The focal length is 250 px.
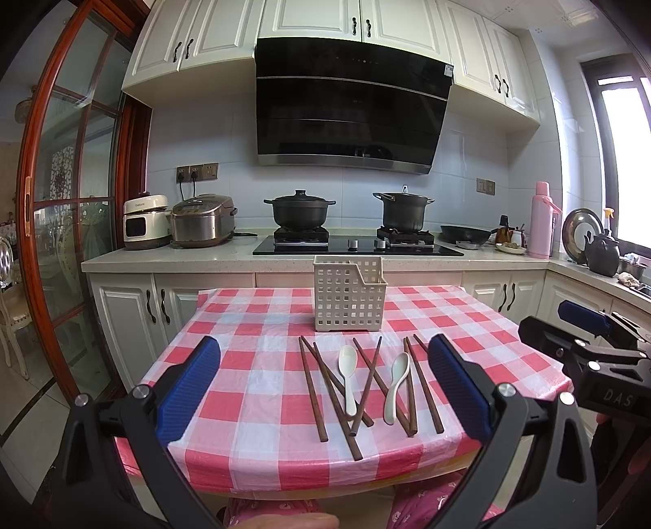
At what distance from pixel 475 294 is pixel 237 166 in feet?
4.250

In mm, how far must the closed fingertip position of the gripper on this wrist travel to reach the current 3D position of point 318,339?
372

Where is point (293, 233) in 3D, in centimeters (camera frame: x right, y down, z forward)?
(-12.1, -13.4, 97.0)

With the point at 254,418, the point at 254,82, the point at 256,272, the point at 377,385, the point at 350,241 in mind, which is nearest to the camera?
the point at 254,418

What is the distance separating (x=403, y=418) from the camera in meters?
0.270

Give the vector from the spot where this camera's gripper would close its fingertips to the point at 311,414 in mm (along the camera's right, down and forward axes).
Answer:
(-18, 157, 160)

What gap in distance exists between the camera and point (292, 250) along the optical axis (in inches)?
33.81

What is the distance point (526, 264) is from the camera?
0.855m

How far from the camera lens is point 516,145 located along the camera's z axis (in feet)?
3.944

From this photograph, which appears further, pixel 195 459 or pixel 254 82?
pixel 254 82

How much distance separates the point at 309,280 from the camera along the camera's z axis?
0.784 meters

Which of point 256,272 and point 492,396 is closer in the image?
point 492,396

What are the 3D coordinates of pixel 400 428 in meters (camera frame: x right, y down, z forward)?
(0.096, 0.203, 0.261)

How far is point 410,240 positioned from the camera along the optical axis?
1.018m

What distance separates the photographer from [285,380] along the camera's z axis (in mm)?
358

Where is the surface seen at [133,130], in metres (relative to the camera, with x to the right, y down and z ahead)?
(-1.147, -0.821, 1.006)

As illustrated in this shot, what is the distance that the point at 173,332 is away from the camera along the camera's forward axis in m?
0.799

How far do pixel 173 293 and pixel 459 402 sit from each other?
2.941 ft

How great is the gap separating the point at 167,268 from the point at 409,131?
120.6 cm

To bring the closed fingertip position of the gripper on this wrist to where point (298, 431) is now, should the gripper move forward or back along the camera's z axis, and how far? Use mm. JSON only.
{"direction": "forward", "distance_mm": 130}

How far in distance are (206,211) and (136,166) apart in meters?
0.756

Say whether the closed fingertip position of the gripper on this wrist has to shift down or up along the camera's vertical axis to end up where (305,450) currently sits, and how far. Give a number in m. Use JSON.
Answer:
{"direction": "down", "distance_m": 0.174}

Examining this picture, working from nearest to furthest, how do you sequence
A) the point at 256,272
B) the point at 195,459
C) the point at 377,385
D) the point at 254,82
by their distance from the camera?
the point at 195,459 → the point at 377,385 → the point at 256,272 → the point at 254,82

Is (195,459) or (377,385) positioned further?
(377,385)

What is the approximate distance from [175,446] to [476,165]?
1.847m

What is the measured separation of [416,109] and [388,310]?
3.203 feet

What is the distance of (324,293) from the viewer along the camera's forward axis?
49.3 centimetres
